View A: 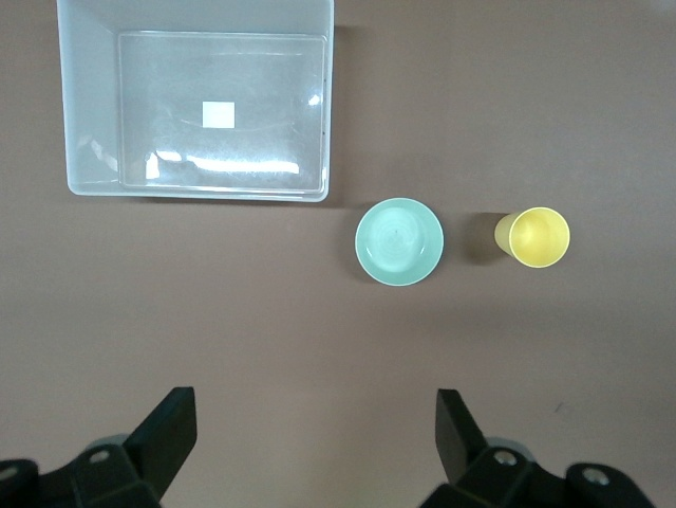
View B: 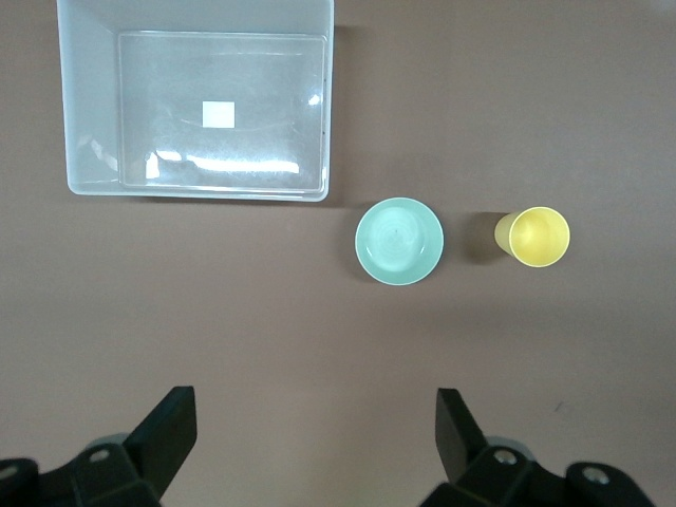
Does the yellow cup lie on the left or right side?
right
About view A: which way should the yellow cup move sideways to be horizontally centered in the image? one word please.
left
